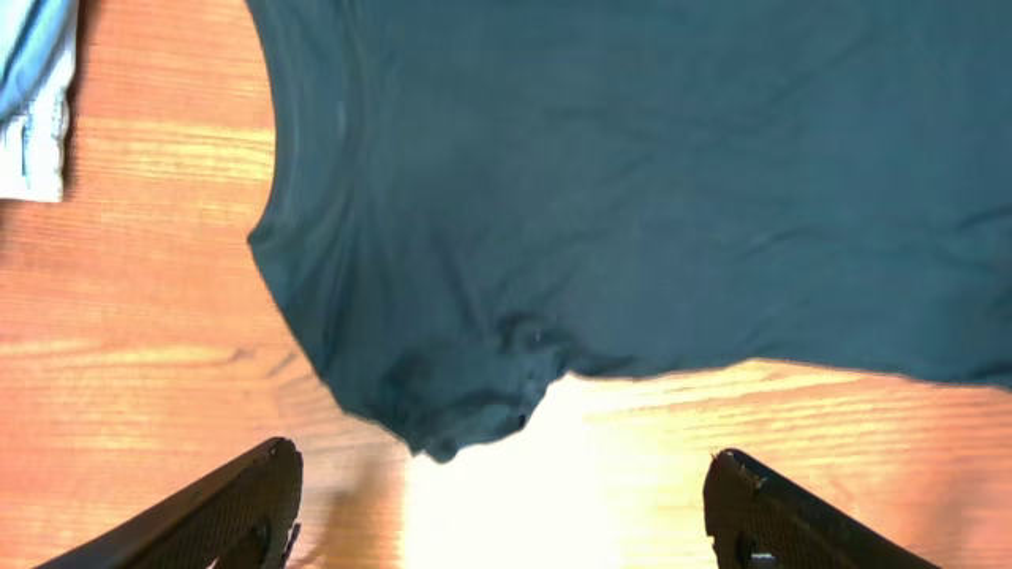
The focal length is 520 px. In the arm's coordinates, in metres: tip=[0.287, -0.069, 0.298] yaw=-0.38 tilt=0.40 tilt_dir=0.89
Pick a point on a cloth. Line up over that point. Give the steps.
Cloth: at (48, 79)
Going straight down, the gripper lands at: (457, 299)
Offset right in the picture ≈ -0.262 m
Offset up in the picture ≈ 0.143 m
Picture right, in the arm's axes = (cos(yaw), sin(yaw)) = (cos(-0.38), sin(-0.38)) = (0.929, -0.371)
Picture up, in the arm's axes = (-sin(yaw), cos(yaw)) = (0.371, 0.929)
Move = offset right * picture right + offset up * picture up = -0.262 * (0.929, -0.371) + 0.143 * (0.371, 0.929) = (-0.190, 0.230) m
Goal = tip + move = (0.287, -0.069) + (-0.190, 0.230) = (0.097, 0.161) m
Distance to move = sqrt((-0.190)^2 + 0.230^2) = 0.298 m
Lined up already (within 0.02 m)? 0.298 >= 0.02, so no
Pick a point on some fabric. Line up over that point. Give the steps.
Fabric: at (638, 188)
Going straight down, the gripper lands at: (457, 299)
Offset right in the picture ≈ 0.141 m
Offset up in the picture ≈ 0.089 m
Picture right, in the arm's axes = (cos(yaw), sin(yaw)) = (cos(-0.38), sin(-0.38)) = (0.929, -0.371)
Picture up, in the arm's axes = (-sin(yaw), cos(yaw)) = (0.371, 0.929)
Move = offset right * picture right + offset up * picture up = 0.141 * (0.929, -0.371) + 0.089 * (0.371, 0.929) = (0.164, 0.030) m
Goal = tip + move = (0.287, -0.069) + (0.164, 0.030) = (0.451, -0.039) m
Distance to move = sqrt(0.164^2 + 0.030^2) = 0.167 m
Lined up already (within 0.02 m)? 0.167 >= 0.02, so no
